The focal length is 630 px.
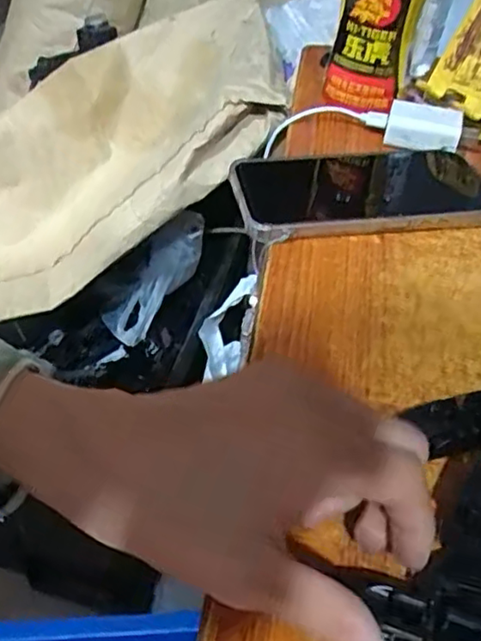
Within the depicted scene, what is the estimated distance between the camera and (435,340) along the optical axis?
33.6 cm

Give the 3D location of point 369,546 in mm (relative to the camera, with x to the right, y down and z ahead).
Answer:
(46, 81, 229)

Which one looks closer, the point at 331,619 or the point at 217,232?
the point at 331,619

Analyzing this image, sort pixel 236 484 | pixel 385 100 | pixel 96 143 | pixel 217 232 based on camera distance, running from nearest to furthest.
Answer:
pixel 236 484 → pixel 385 100 → pixel 96 143 → pixel 217 232

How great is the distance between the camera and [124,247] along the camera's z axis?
692mm

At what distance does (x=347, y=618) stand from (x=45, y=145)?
67.6 cm

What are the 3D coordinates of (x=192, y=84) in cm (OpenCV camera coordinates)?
(-5.8, -28.3, 75.8)

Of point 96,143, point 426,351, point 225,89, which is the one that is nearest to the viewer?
point 426,351

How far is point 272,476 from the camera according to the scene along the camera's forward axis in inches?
7.45

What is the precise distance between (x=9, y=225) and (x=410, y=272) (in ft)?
1.853

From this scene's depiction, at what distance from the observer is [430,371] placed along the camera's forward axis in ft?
1.050

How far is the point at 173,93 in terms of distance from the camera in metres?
0.768

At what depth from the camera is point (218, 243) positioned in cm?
86.5

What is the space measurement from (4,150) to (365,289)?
0.537 metres

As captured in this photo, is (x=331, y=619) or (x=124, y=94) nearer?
(x=331, y=619)

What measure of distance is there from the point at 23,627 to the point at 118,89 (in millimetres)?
595

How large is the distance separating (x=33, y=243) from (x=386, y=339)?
579 millimetres

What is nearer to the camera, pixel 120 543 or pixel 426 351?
pixel 120 543

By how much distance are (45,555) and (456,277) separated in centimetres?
56.8

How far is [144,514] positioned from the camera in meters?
0.180

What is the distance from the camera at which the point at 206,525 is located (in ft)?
0.596

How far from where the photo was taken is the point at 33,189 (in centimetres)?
75.4

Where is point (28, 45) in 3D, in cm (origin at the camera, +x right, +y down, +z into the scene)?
(-46.6, -60.6, 137.5)
